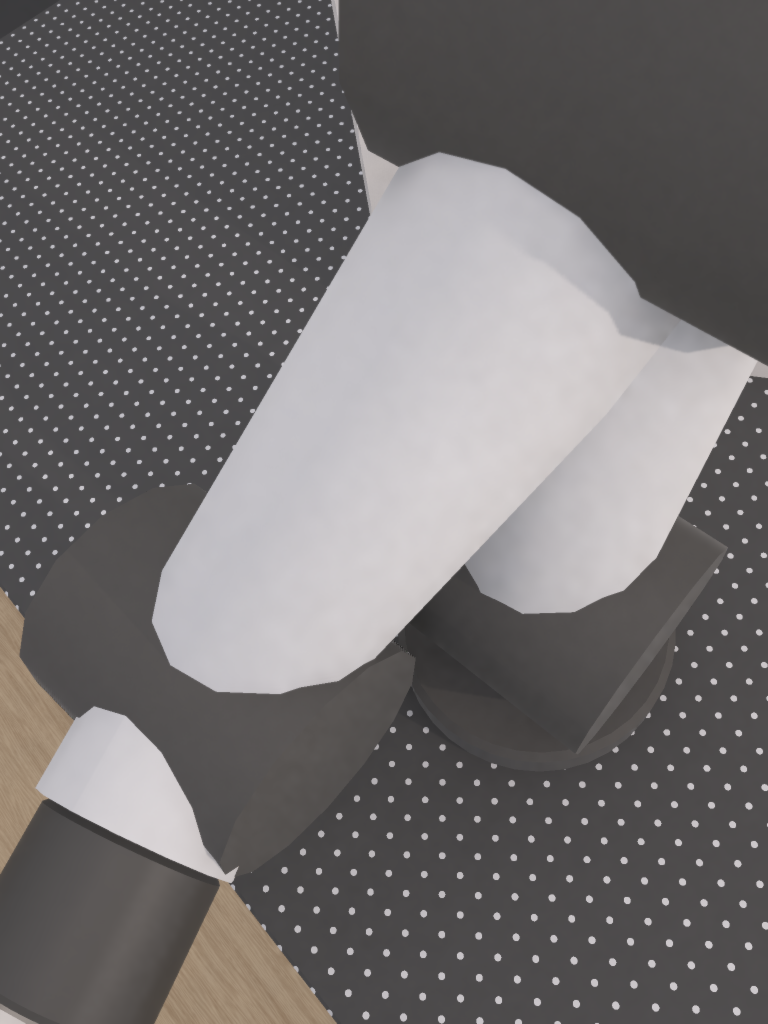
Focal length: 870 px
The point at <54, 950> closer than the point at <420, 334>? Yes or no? No
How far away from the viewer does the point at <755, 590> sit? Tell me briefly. Looks like 47.7 cm.
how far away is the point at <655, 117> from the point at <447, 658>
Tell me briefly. Around 32.7 cm, point to point.
